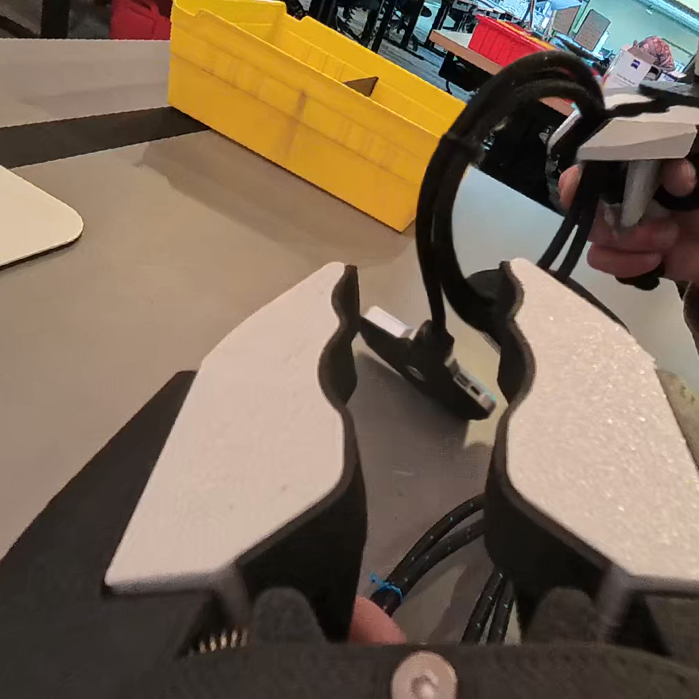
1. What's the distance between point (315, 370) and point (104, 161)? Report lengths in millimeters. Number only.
414
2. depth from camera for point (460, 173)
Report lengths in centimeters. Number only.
19.4
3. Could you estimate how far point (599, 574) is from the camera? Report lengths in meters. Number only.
0.061
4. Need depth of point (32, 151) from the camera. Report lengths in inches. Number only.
16.4
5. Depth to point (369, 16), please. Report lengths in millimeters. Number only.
4611
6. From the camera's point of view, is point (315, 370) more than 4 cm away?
Yes
